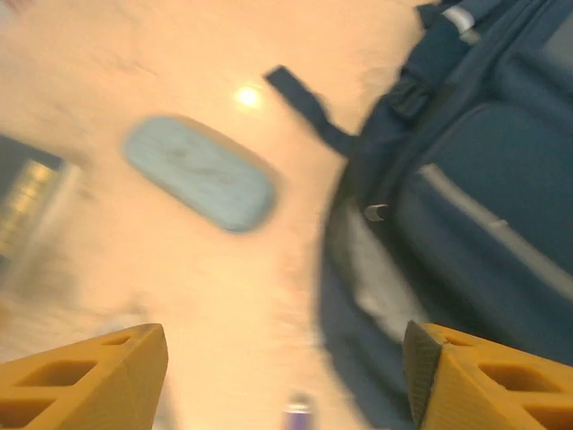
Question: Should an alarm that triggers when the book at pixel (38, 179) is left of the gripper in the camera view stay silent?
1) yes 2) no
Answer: 2

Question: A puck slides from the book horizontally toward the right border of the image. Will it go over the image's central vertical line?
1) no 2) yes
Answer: 2

